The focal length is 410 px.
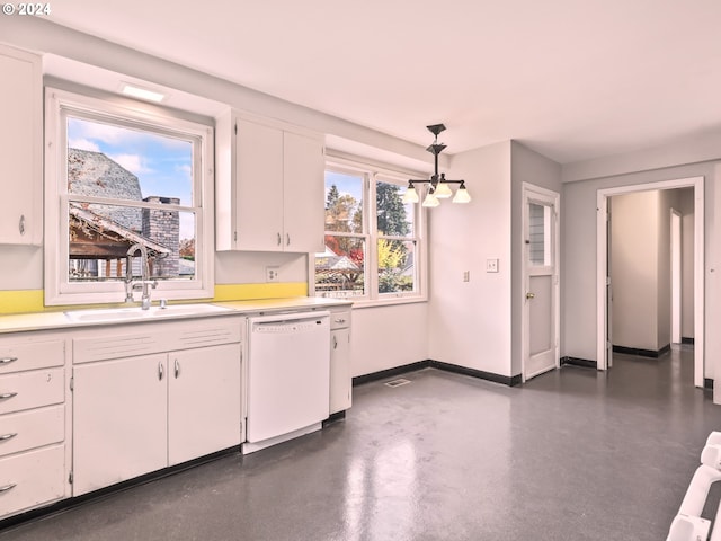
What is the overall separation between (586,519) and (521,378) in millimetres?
2364

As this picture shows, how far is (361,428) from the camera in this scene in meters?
3.13

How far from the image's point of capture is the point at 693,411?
3461mm

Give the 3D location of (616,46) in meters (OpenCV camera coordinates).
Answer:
(1.51, -1.32, 2.42)

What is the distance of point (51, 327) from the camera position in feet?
6.54

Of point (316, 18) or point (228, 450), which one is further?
point (228, 450)

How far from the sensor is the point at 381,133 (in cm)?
400

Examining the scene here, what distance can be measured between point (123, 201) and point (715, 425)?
469cm

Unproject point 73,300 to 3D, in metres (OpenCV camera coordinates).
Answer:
(-1.80, 0.19, 2.57)

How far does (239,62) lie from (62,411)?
88.6 inches

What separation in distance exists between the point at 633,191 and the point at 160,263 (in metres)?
4.91

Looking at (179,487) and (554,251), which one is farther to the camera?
(554,251)

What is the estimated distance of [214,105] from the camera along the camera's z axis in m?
2.94

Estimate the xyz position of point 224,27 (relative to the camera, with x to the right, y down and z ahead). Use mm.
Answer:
(-751, -1342, 2266)

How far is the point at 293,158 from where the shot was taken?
10.8 ft

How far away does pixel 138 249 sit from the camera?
288 cm

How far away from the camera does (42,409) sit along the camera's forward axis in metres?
1.98

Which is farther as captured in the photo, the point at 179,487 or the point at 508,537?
the point at 179,487

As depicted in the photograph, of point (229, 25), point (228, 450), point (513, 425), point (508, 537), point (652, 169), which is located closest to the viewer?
point (508, 537)

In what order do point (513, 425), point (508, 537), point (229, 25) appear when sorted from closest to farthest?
1. point (508, 537)
2. point (229, 25)
3. point (513, 425)

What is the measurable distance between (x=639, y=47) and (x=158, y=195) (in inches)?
129

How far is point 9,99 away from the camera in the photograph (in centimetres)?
213

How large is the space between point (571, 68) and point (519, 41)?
0.56 metres
